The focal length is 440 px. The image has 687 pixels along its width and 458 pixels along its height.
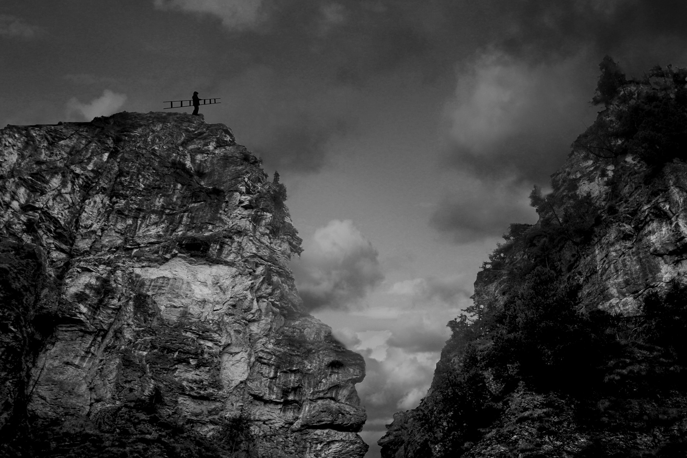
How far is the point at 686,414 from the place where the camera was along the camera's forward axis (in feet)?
85.7

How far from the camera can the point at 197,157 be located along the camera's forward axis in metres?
77.6

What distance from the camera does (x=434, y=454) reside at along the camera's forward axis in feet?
123

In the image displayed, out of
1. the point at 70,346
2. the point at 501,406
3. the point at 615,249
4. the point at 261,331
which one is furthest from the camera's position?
the point at 261,331

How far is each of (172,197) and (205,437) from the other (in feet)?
117

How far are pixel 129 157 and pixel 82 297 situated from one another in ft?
78.8

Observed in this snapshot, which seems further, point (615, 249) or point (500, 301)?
point (500, 301)

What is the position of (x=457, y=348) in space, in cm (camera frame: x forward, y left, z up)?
(6550, -1689, -1777)

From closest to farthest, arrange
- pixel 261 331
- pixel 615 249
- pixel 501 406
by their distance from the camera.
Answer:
1. pixel 501 406
2. pixel 615 249
3. pixel 261 331

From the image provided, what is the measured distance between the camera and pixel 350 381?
6581 cm

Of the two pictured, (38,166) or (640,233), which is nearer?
(640,233)

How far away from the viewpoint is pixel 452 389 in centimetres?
4022

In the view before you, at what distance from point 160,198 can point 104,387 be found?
28.7 metres

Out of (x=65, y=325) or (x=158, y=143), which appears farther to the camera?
(x=158, y=143)

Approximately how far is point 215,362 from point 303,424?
14871mm

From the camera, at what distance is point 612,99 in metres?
62.2

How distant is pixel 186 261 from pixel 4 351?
24.0m

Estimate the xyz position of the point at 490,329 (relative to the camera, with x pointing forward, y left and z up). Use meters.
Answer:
(55.66, -18.58, -12.70)

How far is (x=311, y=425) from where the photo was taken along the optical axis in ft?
200

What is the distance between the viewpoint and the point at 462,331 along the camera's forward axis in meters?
68.8

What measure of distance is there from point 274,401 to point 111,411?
802 inches

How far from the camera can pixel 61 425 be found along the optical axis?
49656 millimetres

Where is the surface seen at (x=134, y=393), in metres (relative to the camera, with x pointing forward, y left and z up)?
(53.72, 25.41, -19.99)
